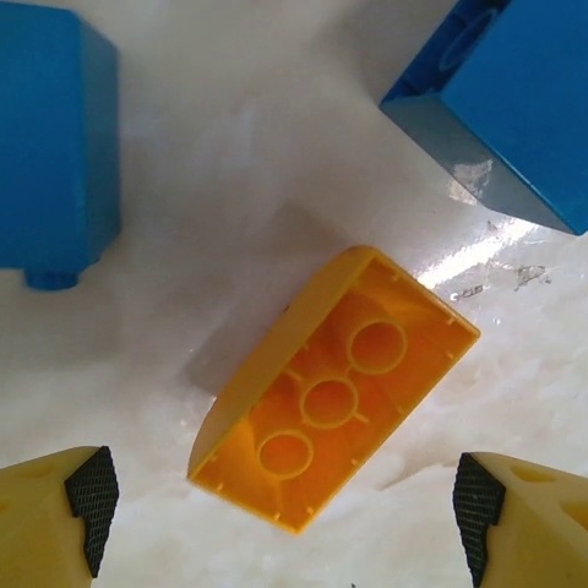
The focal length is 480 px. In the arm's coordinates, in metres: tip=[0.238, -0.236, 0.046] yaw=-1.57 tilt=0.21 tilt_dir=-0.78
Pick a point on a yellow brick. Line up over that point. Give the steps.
Yellow brick: at (333, 386)
Spot straight below the gripper: (276, 434)
Gap right in the picture ~ 0.013 m
Gap up in the picture ~ 0.010 m
Picture right, in the arm's axes = (cos(yaw), sin(yaw)) = (cos(-1.57), sin(-1.57)) = (0.001, -1.000)
Picture up, in the arm's axes = (-sin(yaw), cos(yaw)) = (1.000, 0.001)
Move = gap right * picture right + gap up * picture up = 0.013 * (0.001, -1.000) + 0.010 * (1.000, 0.001) = (0.010, -0.013) m
Target = tip + move = (0.238, -0.236) + (0.010, -0.013) = (0.248, -0.249) m
Distance to move = sqrt(0.010**2 + (-0.013)**2) = 0.016 m
Already lined up (within 0.02 m)? 0.016 < 0.02, so yes
